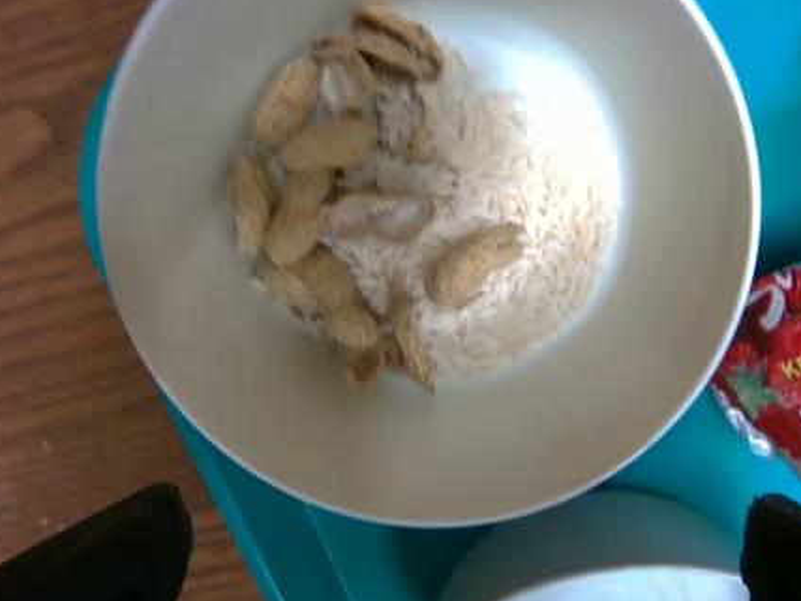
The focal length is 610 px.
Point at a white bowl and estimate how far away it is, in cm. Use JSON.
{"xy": [473, 455], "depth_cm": 14.1}
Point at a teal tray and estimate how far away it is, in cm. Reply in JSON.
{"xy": [351, 573], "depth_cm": 18.9}
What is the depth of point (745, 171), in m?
0.10
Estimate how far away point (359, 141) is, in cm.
13.5
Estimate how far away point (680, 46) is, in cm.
10.4
